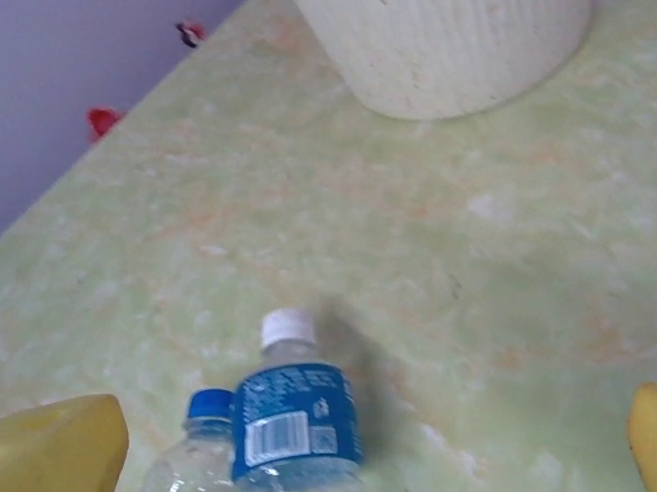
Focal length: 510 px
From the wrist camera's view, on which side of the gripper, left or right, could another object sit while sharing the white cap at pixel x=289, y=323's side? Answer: left
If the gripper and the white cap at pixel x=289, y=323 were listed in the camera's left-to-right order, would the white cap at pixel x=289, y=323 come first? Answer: yes
